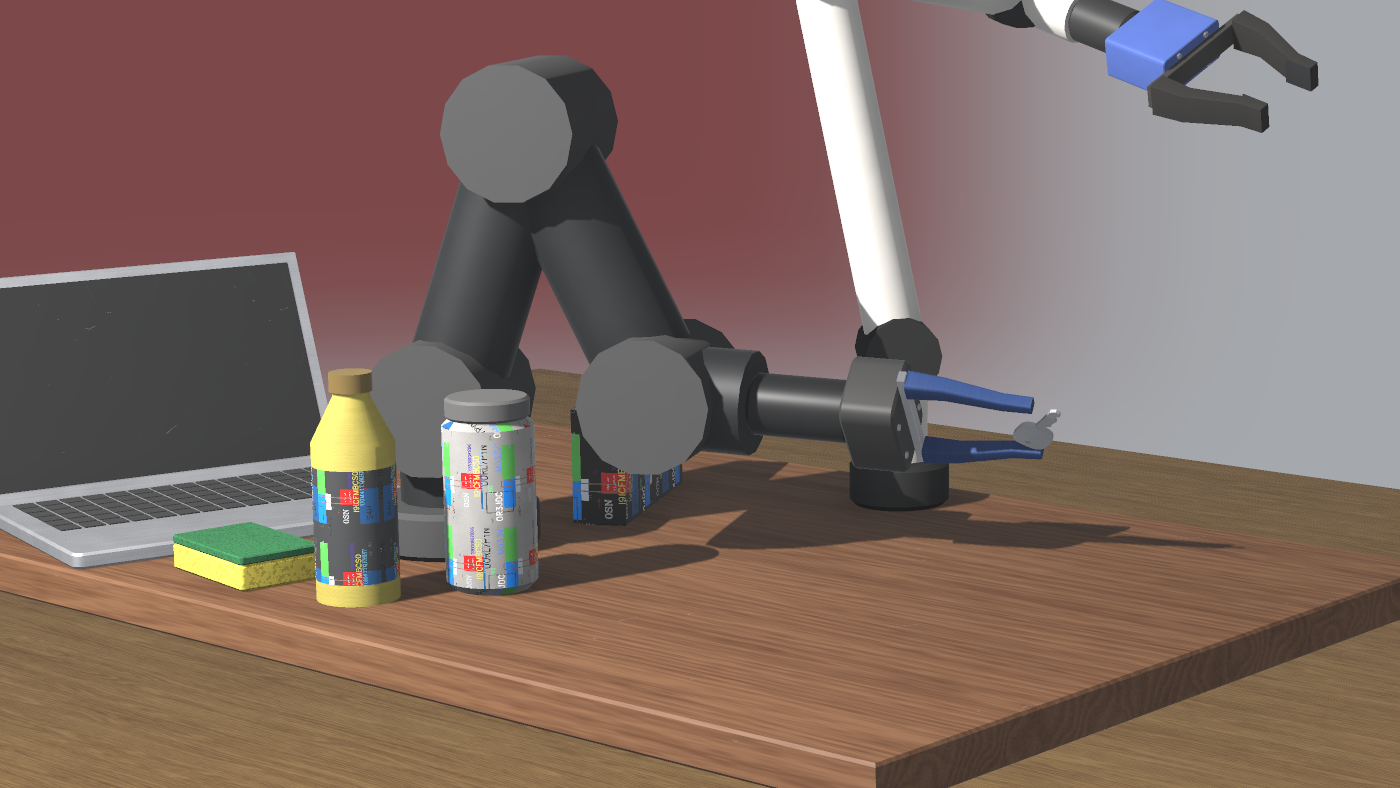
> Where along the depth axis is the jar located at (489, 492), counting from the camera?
~2.10 meters
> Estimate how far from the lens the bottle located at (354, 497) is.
~2.08 meters
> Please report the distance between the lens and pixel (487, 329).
~2.21 meters
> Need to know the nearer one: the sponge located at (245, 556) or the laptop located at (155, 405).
the sponge
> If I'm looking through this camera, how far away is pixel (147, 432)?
~2.46 meters
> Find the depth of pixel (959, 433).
~7.62 meters
